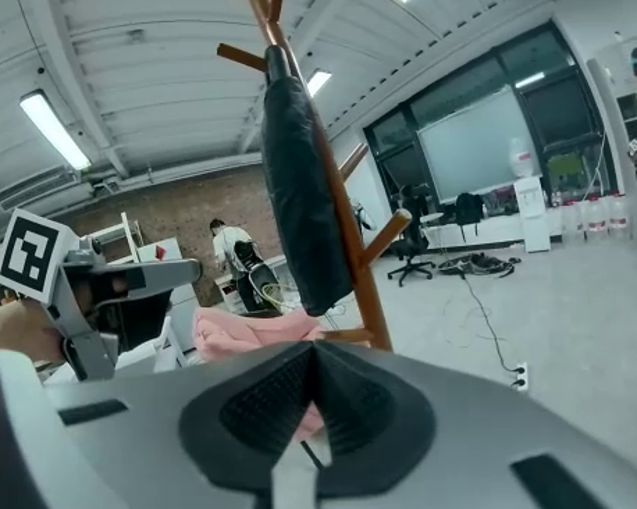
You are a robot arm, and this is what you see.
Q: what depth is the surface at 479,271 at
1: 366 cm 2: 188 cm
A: 2
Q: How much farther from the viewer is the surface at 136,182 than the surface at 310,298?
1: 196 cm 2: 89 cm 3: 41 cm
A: 1
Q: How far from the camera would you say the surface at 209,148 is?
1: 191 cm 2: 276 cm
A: 2
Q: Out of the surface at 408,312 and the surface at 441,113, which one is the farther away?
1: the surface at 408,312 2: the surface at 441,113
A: 2
